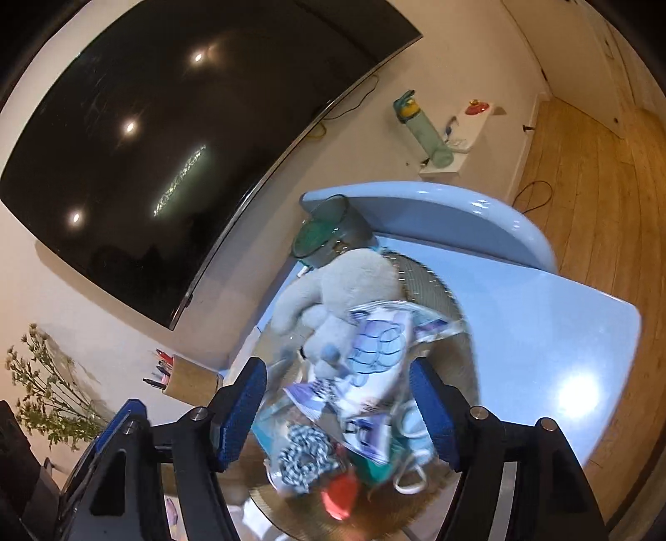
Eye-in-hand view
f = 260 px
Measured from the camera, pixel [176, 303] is 15.2 inches away.
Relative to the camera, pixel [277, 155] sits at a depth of 15.5 inches.
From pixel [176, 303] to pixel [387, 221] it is 14.6 inches.
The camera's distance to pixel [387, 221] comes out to 13.2 inches.
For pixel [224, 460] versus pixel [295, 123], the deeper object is pixel [295, 123].
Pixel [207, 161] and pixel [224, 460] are 16.8 inches apart.
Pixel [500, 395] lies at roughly 6.5 inches from the camera.
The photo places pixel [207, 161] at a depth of 13.5 inches.
